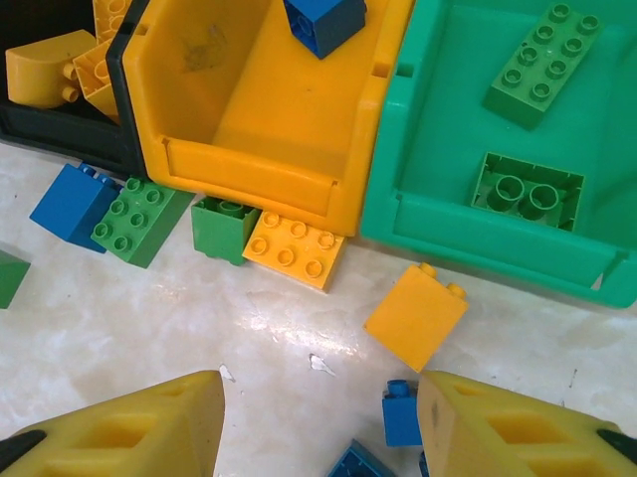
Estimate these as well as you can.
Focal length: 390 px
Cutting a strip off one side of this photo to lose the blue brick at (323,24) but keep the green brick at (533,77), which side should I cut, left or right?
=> left
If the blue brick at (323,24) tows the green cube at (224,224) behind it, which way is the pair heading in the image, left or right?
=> right
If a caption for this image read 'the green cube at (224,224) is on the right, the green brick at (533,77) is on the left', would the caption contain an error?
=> yes
